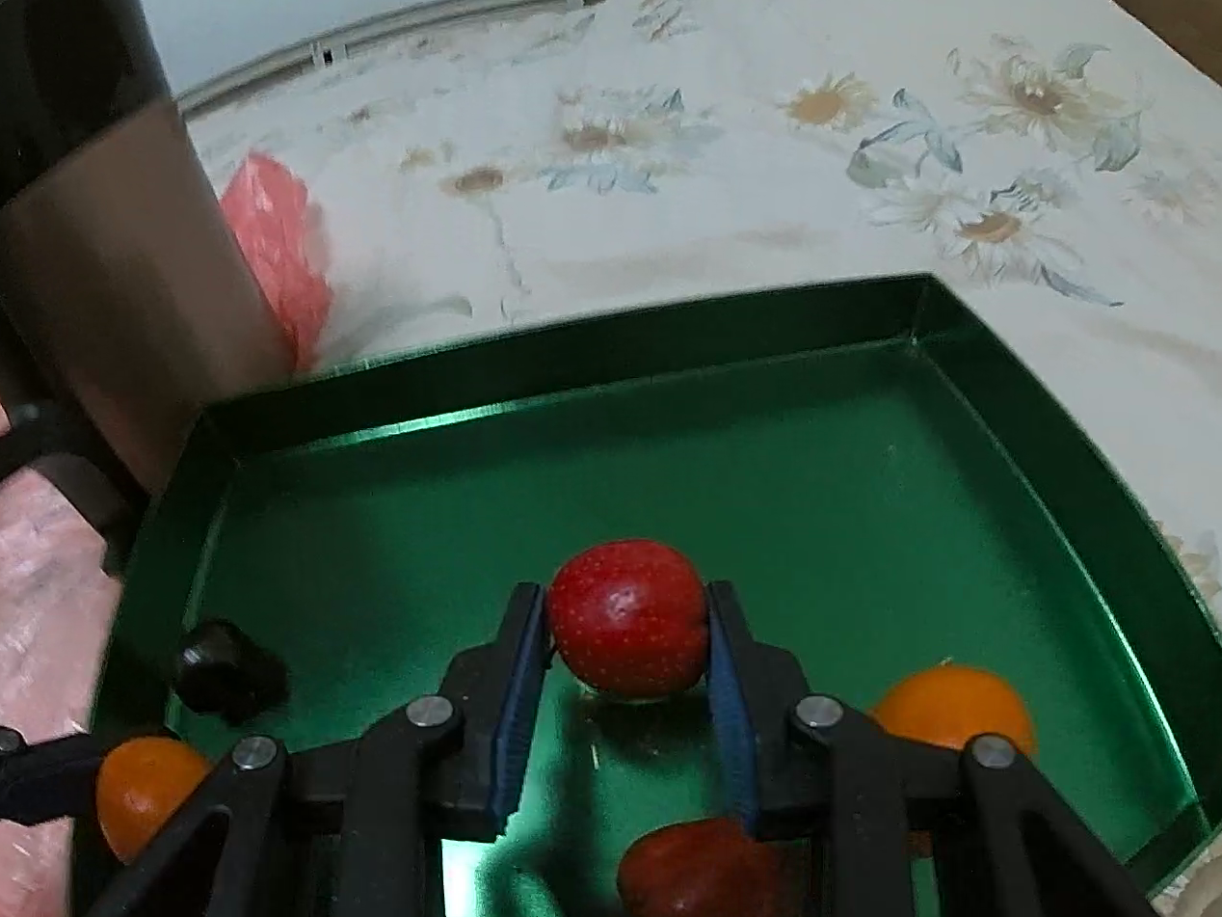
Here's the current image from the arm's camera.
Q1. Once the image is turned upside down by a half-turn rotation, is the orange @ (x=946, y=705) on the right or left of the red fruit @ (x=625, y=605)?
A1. Left.

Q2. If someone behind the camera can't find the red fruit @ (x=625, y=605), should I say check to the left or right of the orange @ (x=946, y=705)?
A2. Left.

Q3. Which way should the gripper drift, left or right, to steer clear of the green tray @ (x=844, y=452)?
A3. Left.

